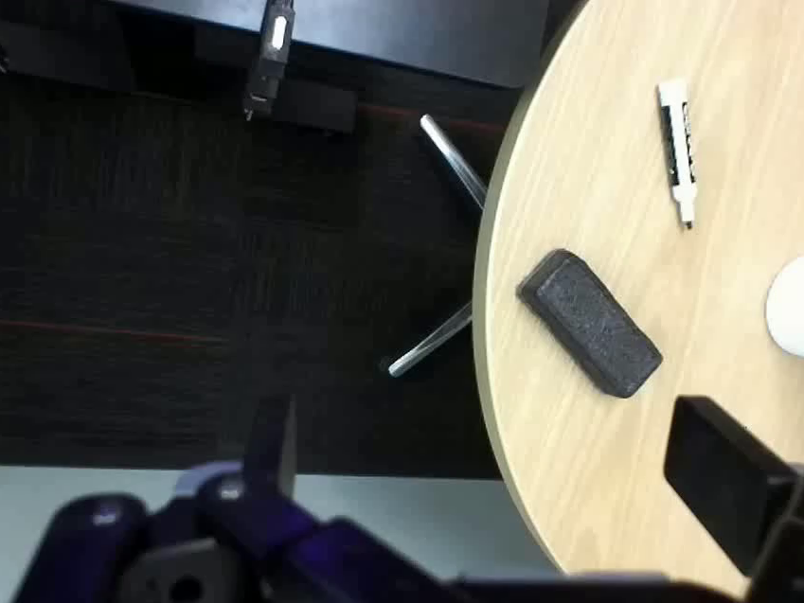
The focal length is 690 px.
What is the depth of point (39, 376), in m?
1.15
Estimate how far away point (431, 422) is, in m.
1.31
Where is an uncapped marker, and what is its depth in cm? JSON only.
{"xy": [677, 152], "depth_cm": 55.0}
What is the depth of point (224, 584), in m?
0.12
